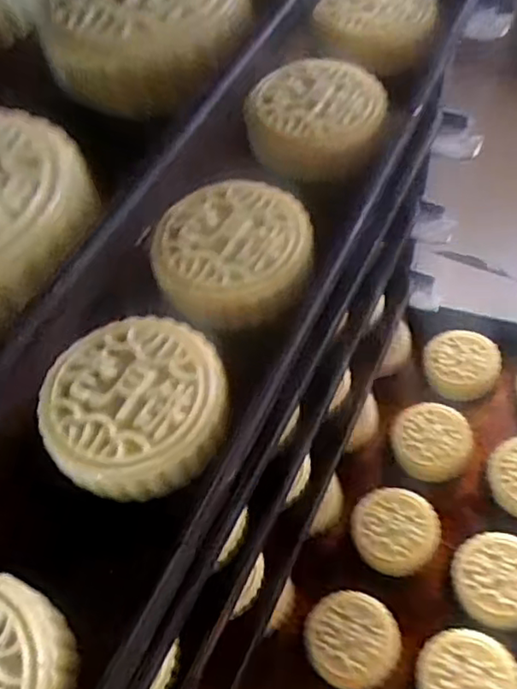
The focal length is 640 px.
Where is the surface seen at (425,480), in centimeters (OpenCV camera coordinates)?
(15.5, 12.7, 57.7)

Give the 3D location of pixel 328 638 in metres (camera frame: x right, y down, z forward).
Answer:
(0.056, 0.233, 0.493)

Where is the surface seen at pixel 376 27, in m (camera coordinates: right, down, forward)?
(0.067, -0.178, 0.362)

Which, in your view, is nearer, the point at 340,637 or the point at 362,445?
the point at 340,637

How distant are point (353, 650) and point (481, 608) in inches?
4.11

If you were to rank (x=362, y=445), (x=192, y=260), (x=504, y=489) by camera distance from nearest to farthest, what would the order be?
(x=192, y=260) < (x=504, y=489) < (x=362, y=445)

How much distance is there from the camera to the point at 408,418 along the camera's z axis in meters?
0.59

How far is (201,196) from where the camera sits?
296 millimetres

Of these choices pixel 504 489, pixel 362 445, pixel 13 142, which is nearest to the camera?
pixel 13 142

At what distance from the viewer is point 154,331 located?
10.14 inches

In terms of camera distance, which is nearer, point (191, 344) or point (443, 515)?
point (191, 344)

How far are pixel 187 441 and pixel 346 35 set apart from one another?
26.4 centimetres

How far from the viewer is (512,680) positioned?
0.44 meters

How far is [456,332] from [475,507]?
0.18 meters

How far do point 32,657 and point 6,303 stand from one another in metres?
0.11

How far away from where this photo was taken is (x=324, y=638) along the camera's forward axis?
49.4 cm

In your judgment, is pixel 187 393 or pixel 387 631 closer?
pixel 187 393

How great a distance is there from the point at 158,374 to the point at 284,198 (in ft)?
0.34

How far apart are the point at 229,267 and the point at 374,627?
348mm

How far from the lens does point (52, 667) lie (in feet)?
0.64

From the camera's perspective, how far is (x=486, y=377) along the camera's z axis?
0.60 m

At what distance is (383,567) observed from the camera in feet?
1.72

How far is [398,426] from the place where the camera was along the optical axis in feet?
1.95
